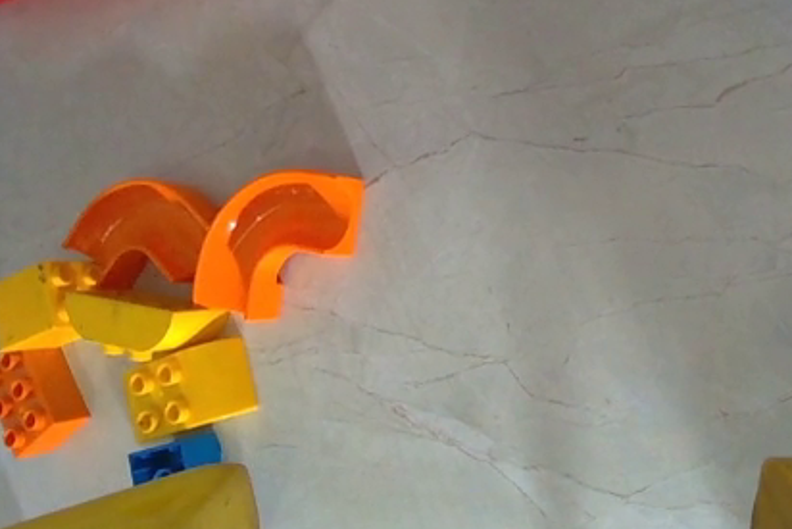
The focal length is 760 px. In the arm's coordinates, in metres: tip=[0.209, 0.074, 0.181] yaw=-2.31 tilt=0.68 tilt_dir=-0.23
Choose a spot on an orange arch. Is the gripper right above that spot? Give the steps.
Orange arch: at (289, 214)
Spot straight below the gripper: (690, 378)
Error right in the picture ≈ -0.156 m
Error up in the picture ≈ 0.062 m
Picture right, in the arm's axes = (cos(yaw), sin(yaw)) = (cos(-2.31), sin(-2.31)) = (-0.674, -0.739)
Picture up, in the arm's axes = (-sin(yaw), cos(yaw)) = (0.739, -0.674)
Move = error right × picture right + error up × picture up = -0.156 × (-0.674, -0.739) + 0.062 × (0.739, -0.674) = (0.151, 0.073) m
Target = tip + move = (0.209, 0.074) + (0.151, 0.073) = (0.360, 0.147) m
Length of the move = √(0.151² + 0.073²) = 0.168 m
Lined up (within 0.02 m)? 0.168 ≥ 0.02, so no
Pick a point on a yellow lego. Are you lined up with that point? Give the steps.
Yellow lego: at (198, 387)
Spot straight below the gripper: (690, 378)
Error right in the picture ≈ -0.196 m
Error up in the picture ≈ -0.007 m
Picture right, in the arm's axes = (cos(yaw), sin(yaw)) = (cos(-2.31), sin(-2.31)) = (-0.674, -0.739)
Picture up, in the arm's axes = (-sin(yaw), cos(yaw)) = (0.739, -0.674)
Move = error right × picture right + error up × picture up = -0.196 × (-0.674, -0.739) + (-0.007) × (0.739, -0.674) = (0.127, 0.150) m
Target = tip + move = (0.209, 0.074) + (0.127, 0.150) = (0.336, 0.224) m
Length of the move = √(0.127² + 0.150²) = 0.197 m
Lined up (within 0.02 m)? 0.197 ≥ 0.02, so no
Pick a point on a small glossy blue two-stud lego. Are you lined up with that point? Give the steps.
Small glossy blue two-stud lego: at (189, 451)
Spot straight below the gripper: (690, 378)
Error right in the picture ≈ -0.203 m
Error up in the picture ≈ -0.034 m
Picture right, in the arm's axes = (cos(yaw), sin(yaw)) = (cos(-2.31), sin(-2.31)) = (-0.674, -0.739)
Picture up, in the arm's axes = (-sin(yaw), cos(yaw)) = (0.739, -0.674)
Move = error right × picture right + error up × picture up = -0.203 × (-0.674, -0.739) + (-0.034) × (0.739, -0.674) = (0.112, 0.173) m
Target = tip + move = (0.209, 0.074) + (0.112, 0.173) = (0.321, 0.247) m
Length of the move = √(0.112² + 0.173²) = 0.206 m
Lined up (within 0.02 m)? 0.206 ≥ 0.02, so no
